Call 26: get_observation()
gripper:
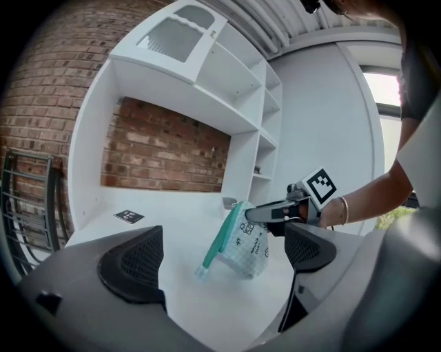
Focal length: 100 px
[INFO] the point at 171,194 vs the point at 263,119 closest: the point at 171,194
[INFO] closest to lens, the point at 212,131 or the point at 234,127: the point at 234,127
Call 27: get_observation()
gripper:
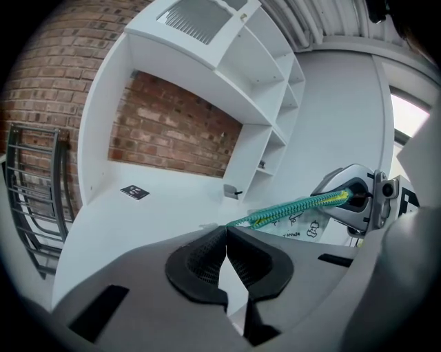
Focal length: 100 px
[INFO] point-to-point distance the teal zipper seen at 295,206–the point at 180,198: 17.6in
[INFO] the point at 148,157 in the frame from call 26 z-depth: 18.9in
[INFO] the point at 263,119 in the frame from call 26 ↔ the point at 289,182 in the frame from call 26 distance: 22.2in
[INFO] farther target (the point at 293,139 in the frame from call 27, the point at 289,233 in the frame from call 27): the point at 293,139 in the frame from call 27
